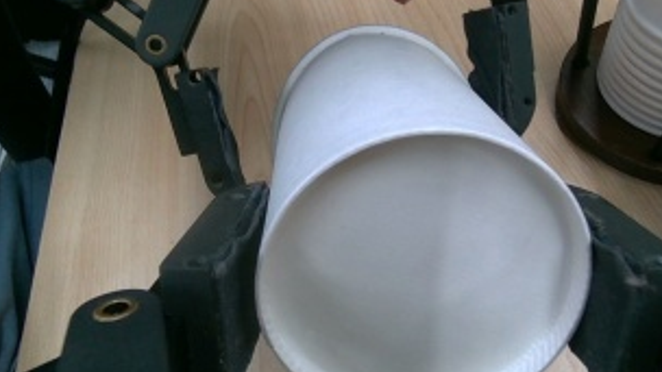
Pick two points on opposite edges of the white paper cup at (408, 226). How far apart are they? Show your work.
Physical span ≈ 4.9 cm
Endpoints: (274, 350), (510, 133)
Span in the image = sqrt((510 - 274)^2 + (350 - 133)^2) = 321 px
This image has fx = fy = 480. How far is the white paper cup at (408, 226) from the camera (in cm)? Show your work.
Distance from the camera = focal length * physical span / span in the image = 480 * 4.9 / 321 = 7.3 cm
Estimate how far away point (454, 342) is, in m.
0.08
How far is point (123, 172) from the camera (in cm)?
27.5
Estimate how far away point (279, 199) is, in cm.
7.2
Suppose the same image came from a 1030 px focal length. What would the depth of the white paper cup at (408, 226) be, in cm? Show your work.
Distance from the camera = focal length * physical span / span in the image = 1030 * 4.9 / 321 = 15.7 cm
